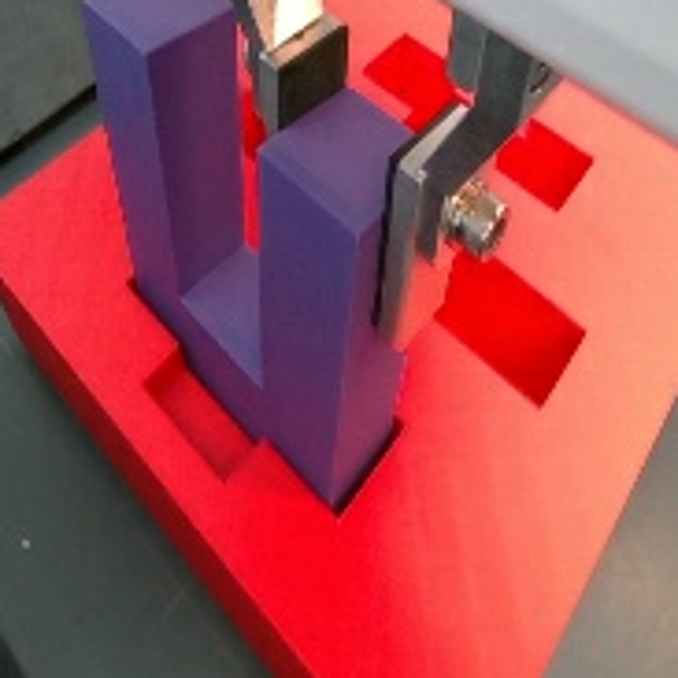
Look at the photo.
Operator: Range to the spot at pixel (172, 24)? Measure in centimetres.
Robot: about 15.8 cm
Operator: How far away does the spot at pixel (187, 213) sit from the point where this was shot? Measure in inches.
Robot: about 7.4 in
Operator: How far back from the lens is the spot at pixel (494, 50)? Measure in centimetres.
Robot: about 10.3 cm
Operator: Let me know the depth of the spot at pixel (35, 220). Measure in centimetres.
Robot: about 22.3 cm
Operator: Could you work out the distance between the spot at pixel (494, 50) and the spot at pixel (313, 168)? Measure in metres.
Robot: about 0.043 m
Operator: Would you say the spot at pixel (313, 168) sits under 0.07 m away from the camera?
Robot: no
